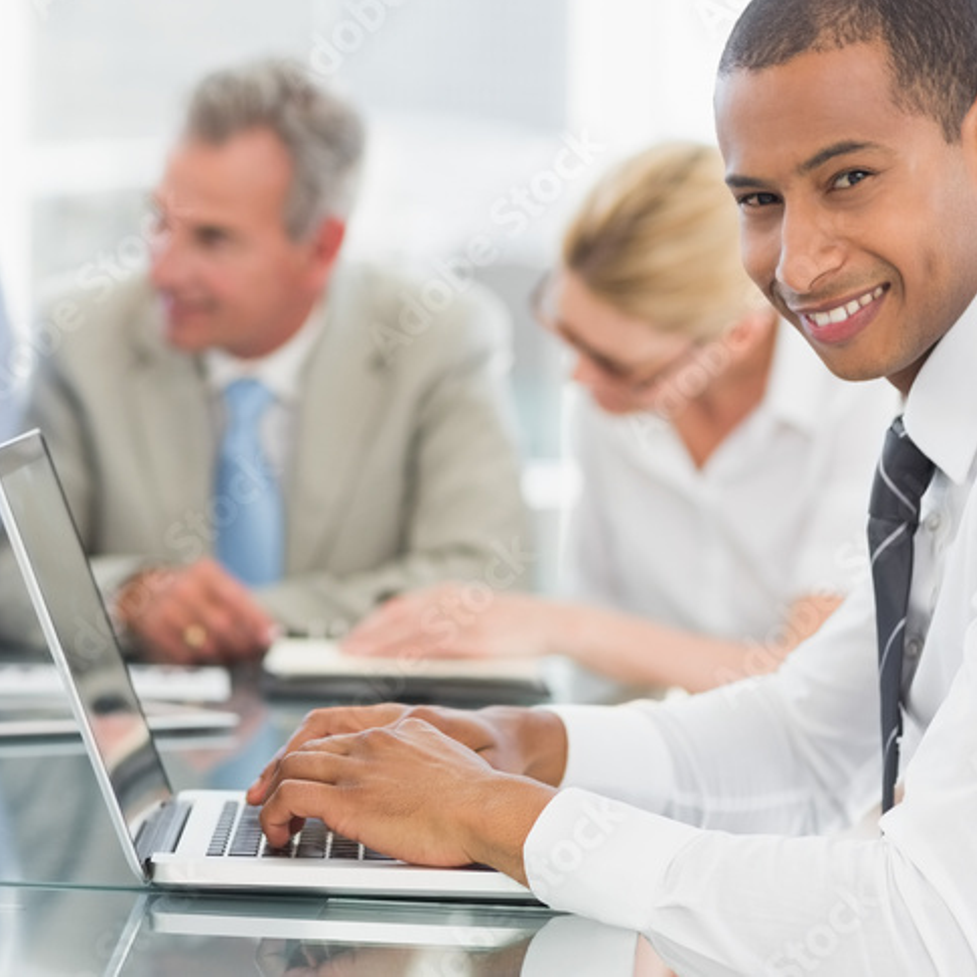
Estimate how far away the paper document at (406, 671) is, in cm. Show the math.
Edges: (263, 658), (552, 671)
True size ≈ 34.3 cm
Size in pixels = sqrt((552 - 263)^2 + (671 - 658)^2) = 289 px
Focal length ≈ 1750 px
Depth = focal length * true size / size in pixels = 1750 * 34.3 / 289 = 207.7 cm
